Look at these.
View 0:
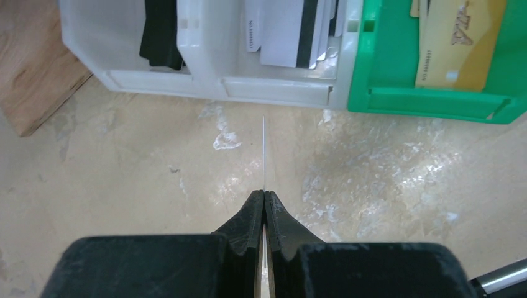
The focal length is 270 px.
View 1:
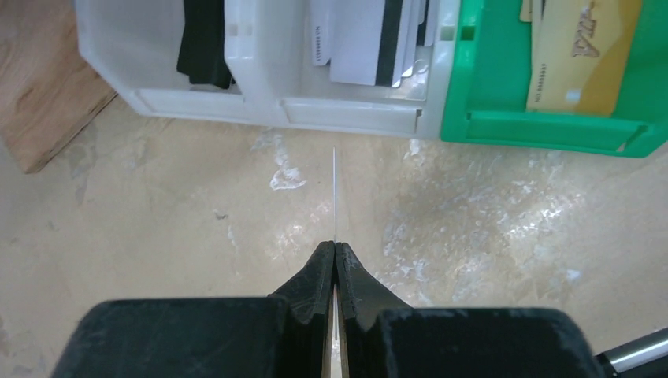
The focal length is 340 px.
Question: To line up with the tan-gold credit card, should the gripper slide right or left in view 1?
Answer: right

